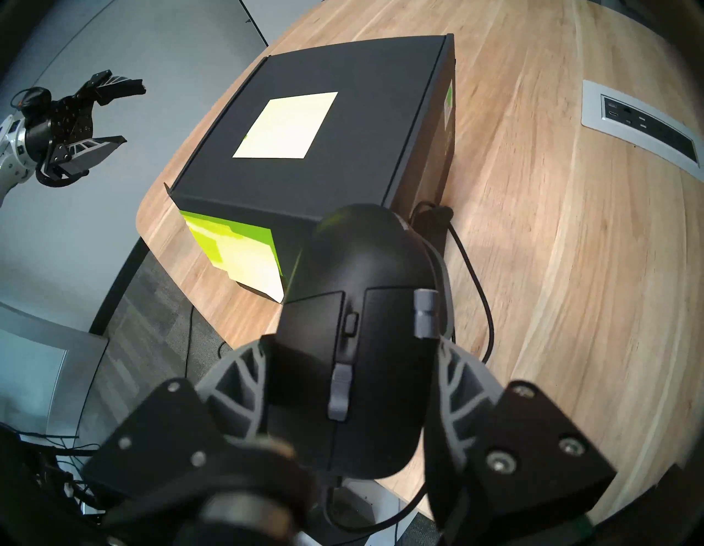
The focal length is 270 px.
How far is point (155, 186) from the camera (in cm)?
56.9
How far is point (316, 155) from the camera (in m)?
0.192
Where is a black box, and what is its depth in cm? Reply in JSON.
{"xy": [382, 148], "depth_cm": 17.5}
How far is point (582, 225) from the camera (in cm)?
25.4
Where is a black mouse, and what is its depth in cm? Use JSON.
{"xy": [355, 346], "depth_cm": 9.3}
